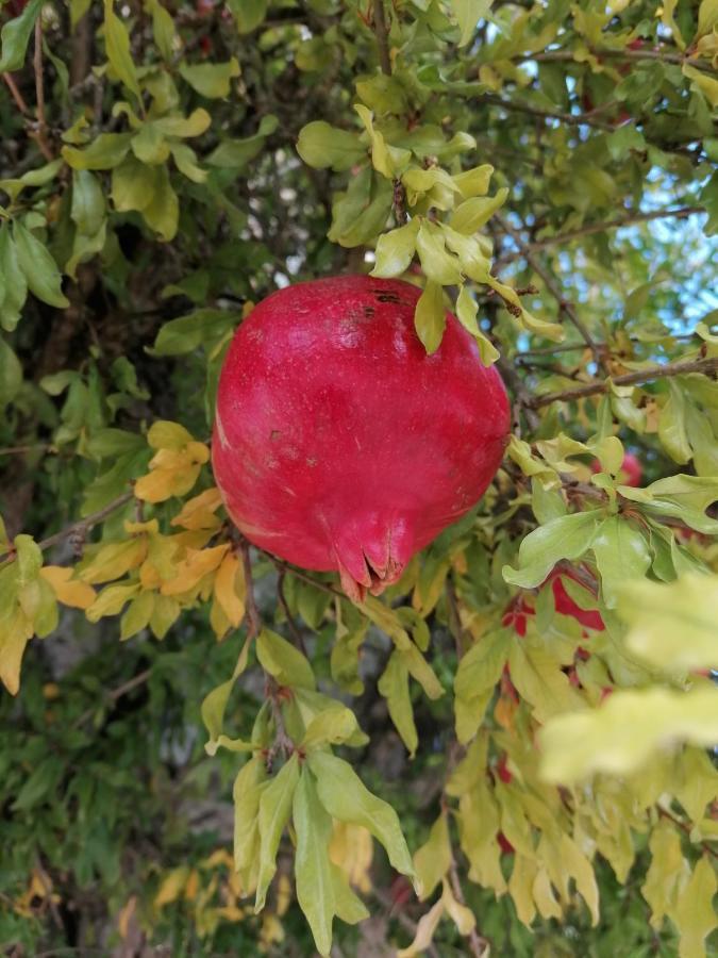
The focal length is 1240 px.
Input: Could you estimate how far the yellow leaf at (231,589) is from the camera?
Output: 0.452 metres.
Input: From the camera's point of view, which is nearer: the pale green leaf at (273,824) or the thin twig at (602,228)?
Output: The pale green leaf.
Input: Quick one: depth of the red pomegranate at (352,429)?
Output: 0.374 metres.
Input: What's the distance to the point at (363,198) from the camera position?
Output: 0.417 metres.
